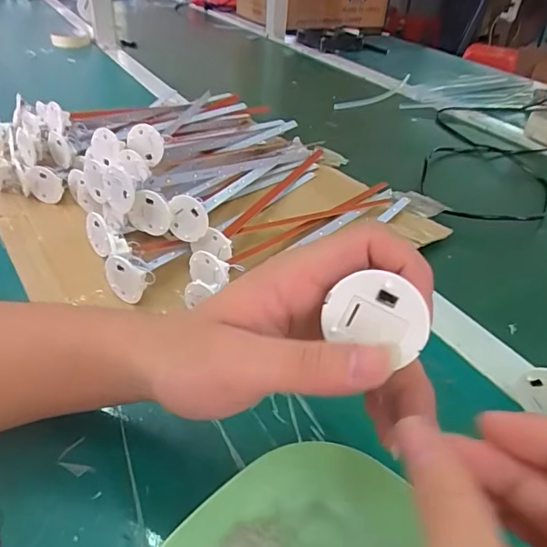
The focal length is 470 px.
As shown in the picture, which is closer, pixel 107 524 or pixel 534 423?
pixel 534 423

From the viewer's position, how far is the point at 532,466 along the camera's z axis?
0.141m

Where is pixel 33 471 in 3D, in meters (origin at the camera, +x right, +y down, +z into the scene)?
(-0.132, 0.109, 0.258)

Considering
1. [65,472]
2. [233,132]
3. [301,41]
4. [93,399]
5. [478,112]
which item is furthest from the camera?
[301,41]

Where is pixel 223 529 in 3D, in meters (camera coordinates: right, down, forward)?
(-0.024, 0.125, 0.229)

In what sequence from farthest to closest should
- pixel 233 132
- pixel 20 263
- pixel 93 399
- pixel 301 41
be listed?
1. pixel 301 41
2. pixel 233 132
3. pixel 20 263
4. pixel 93 399

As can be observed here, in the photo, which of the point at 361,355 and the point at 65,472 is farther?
the point at 65,472

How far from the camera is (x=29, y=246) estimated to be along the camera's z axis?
42.5 centimetres

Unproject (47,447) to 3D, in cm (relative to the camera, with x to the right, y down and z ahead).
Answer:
(-13.0, 10.0, 26.9)

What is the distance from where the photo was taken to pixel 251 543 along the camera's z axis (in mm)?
227

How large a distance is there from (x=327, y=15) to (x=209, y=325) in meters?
1.385

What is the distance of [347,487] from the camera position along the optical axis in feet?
0.797

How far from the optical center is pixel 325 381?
0.161 meters

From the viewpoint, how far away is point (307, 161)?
0.592m

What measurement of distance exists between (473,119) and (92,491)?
0.835 metres

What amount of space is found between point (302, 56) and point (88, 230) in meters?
0.955

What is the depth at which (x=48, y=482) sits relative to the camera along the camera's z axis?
0.254m

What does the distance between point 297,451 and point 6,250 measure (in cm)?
33.3

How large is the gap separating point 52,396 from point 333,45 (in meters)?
1.145

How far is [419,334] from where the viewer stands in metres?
0.171

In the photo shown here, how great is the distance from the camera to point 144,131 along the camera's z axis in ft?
1.431

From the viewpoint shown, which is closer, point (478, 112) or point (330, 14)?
point (478, 112)

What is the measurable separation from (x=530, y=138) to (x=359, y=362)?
0.730m
